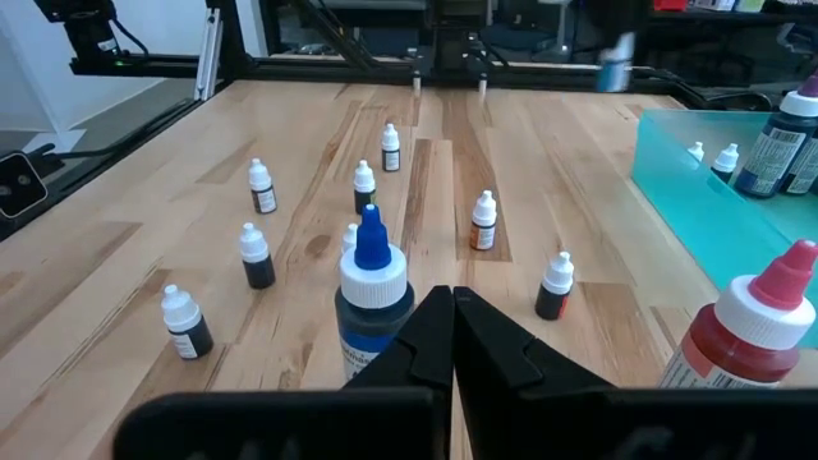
Would the small white-capped bottle seen at <483, 215> need a longer hook than the blue-capped bottle seen at <376, 293> to pull it in to the camera?
[A] yes [B] no
[A]
Someone says the blue-capped bottle seen at <376, 293> is nearer to the camera than the blue bottle seen at <787, 132>. Are they right?
[A] no [B] yes
[B]
Cropping slivers off the image's upper edge, which object is lost sooner, the small white-capped bottle seen at <483, 215> or the blue bottle seen at <787, 132>?
[A] the blue bottle [B] the small white-capped bottle
[A]
Which piece, left or right, would the small white-capped bottle seen at <483, 215> land in if the picture were sliced top to bottom at a point between the small white-capped bottle seen at <483, 215> and the pink bottle seen at <736, 353>?
[A] left [B] right
[A]
Suppose a toss meant for the blue bottle seen at <787, 132> hit the small white-capped bottle seen at <483, 215> instead. Did it go wide to the right or left of the target, as seen by the camera?
[A] right [B] left
[B]
To give the pink bottle seen at <736, 353> more sideways clearance from the blue-capped bottle seen at <376, 293>, which way should the pink bottle seen at <736, 353> be slid in the image, left or right?
[A] left [B] right
[B]
